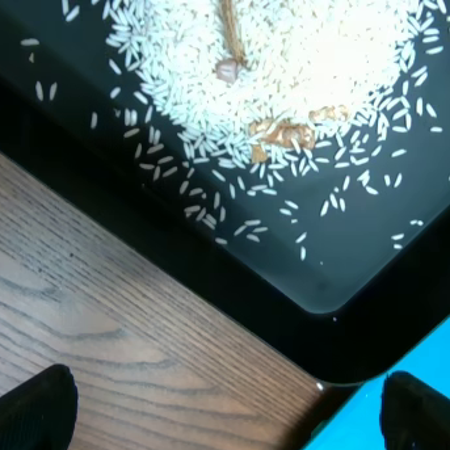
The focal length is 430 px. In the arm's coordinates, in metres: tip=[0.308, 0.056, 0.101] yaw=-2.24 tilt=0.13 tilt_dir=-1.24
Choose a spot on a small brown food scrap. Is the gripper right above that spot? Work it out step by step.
Small brown food scrap: at (286, 133)
Going straight down, the gripper lands at: (214, 231)
Error right in the picture: about 0.030 m
Error up in the picture: about 0.044 m
Picture right, in the arm's axes = (cos(yaw), sin(yaw)) = (cos(-2.24), sin(-2.24)) = (-0.620, -0.784)
Picture up, in the arm's axes = (-sin(yaw), cos(yaw)) = (0.784, -0.620)
Move = error right * picture right + error up * picture up = 0.030 * (-0.620, -0.784) + 0.044 * (0.784, -0.620) = (0.016, -0.051) m
Target = tip + move = (0.308, 0.056) + (0.016, -0.051) = (0.324, 0.005) m
Length of the move = sqrt(0.016^2 + (-0.051)^2) = 0.053 m
Lined up (within 0.02 m)? 0.053 >= 0.02, so no
